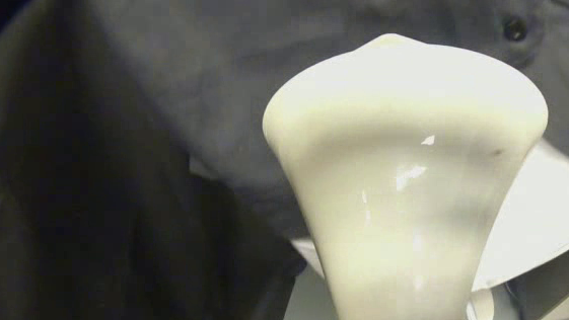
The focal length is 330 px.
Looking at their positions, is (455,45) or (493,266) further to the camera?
(493,266)

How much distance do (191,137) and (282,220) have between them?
0.118 metres

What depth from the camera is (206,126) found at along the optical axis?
0.238 meters

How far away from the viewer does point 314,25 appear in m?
0.196

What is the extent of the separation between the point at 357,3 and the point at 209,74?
10.4 cm

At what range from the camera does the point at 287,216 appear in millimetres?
287

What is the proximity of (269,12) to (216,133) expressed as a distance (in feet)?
0.332

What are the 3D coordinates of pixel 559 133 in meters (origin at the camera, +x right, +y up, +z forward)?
(0.205, 0.040, 0.197)

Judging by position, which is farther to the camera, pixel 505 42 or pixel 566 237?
pixel 566 237

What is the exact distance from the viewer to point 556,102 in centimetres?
18.7

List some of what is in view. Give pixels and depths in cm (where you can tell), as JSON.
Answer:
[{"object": "grey buttoned shirt", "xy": [315, 2]}, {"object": "white board", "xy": [549, 215], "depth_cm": 24.9}]

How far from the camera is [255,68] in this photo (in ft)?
0.709

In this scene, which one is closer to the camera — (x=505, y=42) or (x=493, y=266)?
(x=505, y=42)

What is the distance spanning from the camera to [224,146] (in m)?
0.246

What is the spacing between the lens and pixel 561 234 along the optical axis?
268mm

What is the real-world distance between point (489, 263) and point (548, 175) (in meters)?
0.136

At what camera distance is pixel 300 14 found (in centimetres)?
19.3

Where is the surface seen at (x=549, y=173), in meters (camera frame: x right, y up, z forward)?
(0.221, 0.000, 0.221)
